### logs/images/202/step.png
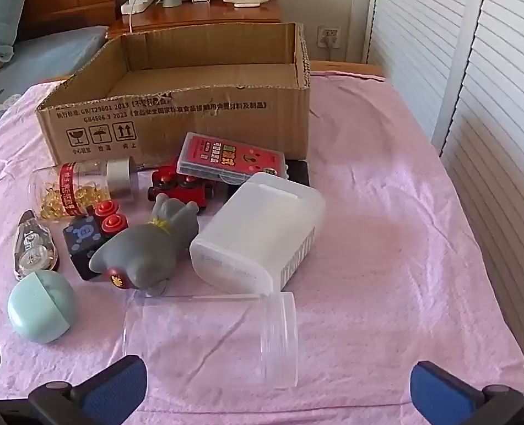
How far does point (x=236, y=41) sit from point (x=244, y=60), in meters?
0.031 metres

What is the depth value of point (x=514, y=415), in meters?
0.064 metres

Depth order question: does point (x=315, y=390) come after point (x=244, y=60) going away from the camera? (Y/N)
N

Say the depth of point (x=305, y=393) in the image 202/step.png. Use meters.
0.216 metres

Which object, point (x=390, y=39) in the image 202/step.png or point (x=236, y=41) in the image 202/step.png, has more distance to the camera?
point (x=390, y=39) in the image 202/step.png

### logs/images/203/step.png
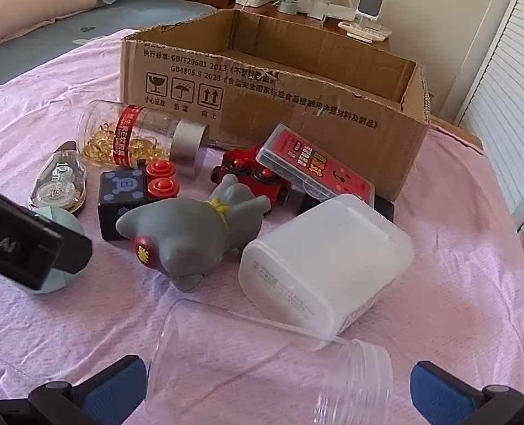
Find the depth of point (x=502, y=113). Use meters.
0.960 metres

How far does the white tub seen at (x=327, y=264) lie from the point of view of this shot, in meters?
0.203 metres

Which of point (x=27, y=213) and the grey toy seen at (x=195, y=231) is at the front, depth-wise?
point (x=27, y=213)

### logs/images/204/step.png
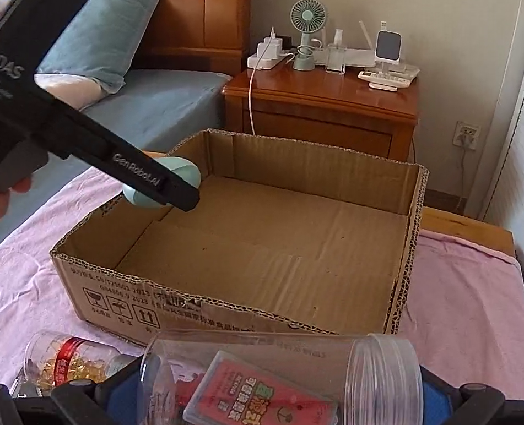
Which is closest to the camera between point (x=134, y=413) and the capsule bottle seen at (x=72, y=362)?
point (x=134, y=413)

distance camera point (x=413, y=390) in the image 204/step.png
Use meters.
0.100 metres

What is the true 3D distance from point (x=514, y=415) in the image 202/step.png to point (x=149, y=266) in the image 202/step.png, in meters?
0.215 metres

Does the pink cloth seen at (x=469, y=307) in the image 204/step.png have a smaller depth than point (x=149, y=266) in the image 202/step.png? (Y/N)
N

